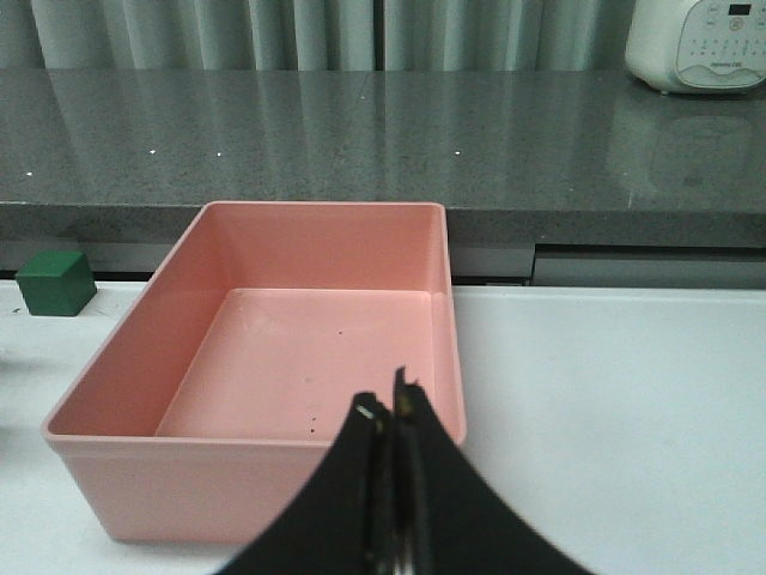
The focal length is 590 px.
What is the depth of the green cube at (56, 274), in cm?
60.8
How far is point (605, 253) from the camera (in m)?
0.627
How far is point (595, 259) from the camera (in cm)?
62.8
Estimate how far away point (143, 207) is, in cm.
61.0
